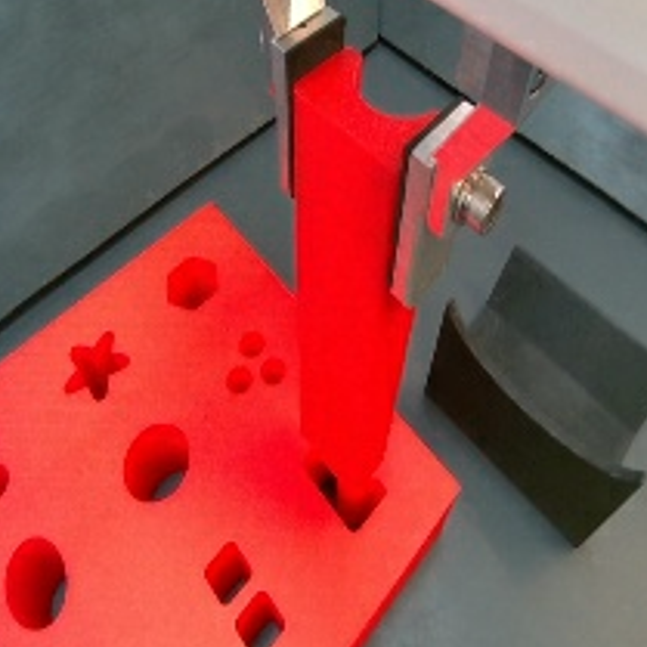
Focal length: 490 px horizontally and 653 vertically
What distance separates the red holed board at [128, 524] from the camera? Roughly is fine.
245 millimeters

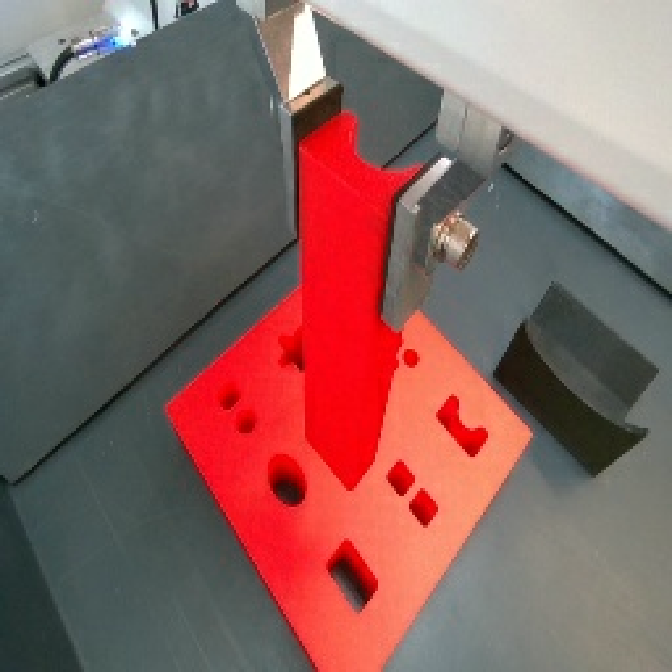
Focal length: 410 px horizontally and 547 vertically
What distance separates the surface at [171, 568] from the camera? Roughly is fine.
340 millimeters

